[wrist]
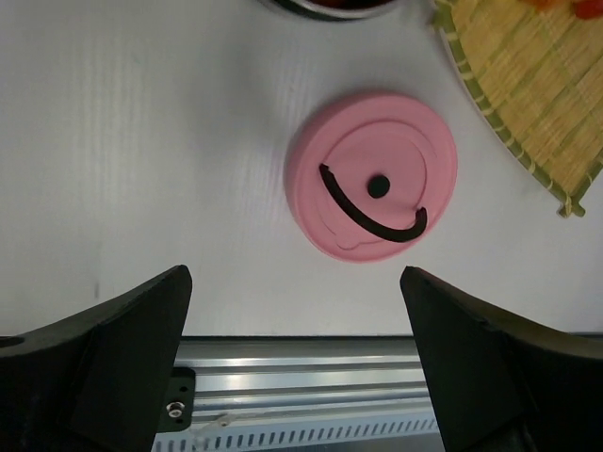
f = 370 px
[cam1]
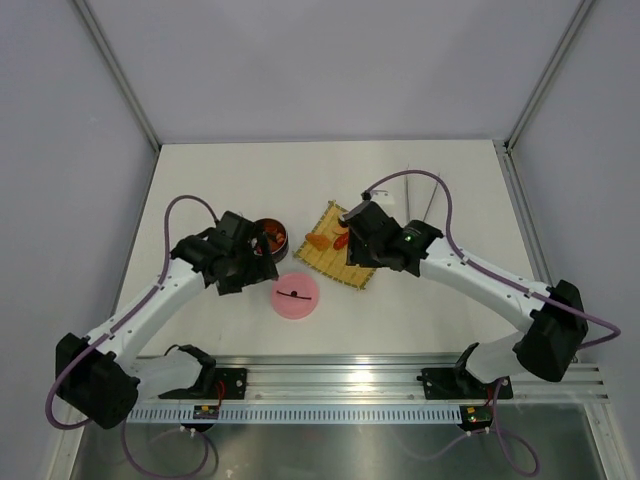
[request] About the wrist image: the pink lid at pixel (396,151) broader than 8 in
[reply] Nope
